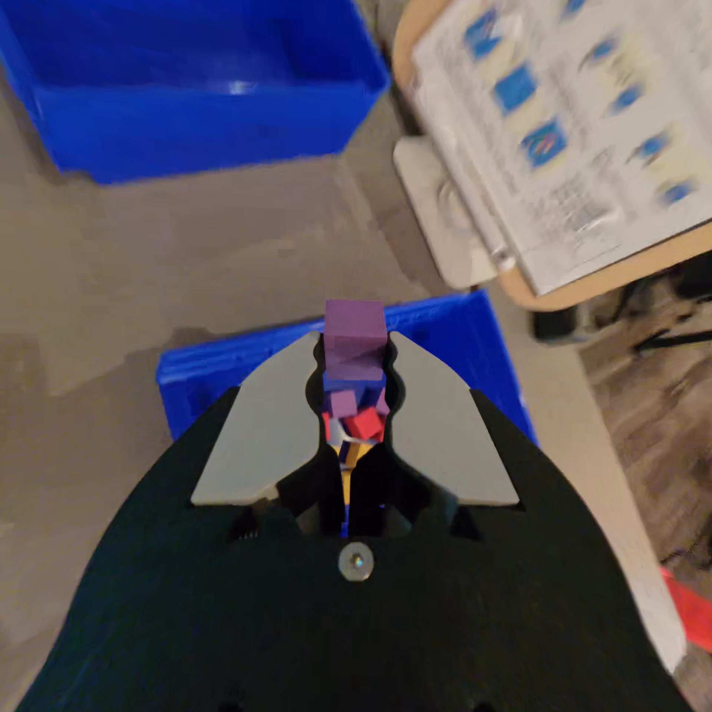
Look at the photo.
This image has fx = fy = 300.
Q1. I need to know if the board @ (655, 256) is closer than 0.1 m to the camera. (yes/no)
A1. No.

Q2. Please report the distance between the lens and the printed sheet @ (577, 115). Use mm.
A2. Roughly 261 mm.

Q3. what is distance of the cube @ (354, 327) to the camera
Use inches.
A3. Roughly 4.7 in.

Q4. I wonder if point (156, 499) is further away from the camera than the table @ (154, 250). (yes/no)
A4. No.

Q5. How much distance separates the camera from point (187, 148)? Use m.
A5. Roughly 0.264 m.

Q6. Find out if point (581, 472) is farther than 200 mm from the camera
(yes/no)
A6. Yes.

